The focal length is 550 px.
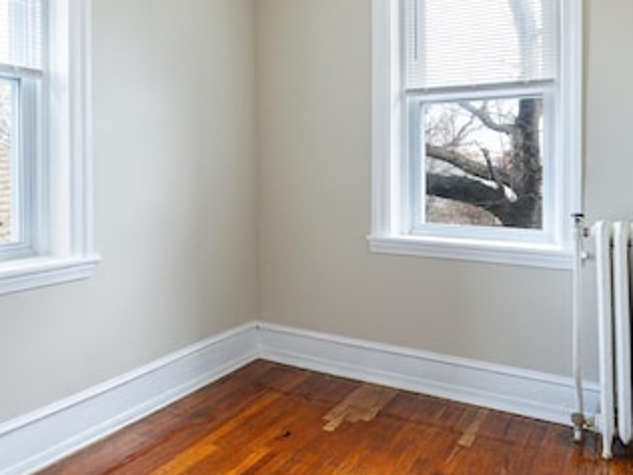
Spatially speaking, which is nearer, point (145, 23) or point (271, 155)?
point (145, 23)

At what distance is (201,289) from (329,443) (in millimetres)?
1094

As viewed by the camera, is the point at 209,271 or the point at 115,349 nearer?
the point at 115,349

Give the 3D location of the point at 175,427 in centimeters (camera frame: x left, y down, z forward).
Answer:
(64, 85, 261)

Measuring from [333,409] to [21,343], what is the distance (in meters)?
1.43

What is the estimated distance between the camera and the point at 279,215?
337 cm

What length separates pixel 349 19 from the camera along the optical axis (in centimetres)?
294

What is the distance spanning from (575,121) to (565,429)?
1.38m

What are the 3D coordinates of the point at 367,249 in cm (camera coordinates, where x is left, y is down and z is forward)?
(-28, 5, 306)

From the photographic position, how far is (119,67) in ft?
8.11

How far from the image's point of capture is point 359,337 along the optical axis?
3147mm

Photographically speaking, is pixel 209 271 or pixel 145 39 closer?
pixel 145 39

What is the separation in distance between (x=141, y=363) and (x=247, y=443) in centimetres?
67

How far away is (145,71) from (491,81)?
5.67 ft

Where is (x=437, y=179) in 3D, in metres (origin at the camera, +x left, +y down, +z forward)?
(-0.66, -0.33, 2.94)

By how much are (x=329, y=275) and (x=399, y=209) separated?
0.57m

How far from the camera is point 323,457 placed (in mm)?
2355

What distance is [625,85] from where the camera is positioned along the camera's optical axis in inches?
90.7

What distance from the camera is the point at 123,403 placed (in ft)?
8.65

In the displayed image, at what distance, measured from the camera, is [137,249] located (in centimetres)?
267

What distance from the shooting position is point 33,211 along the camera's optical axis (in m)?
2.35
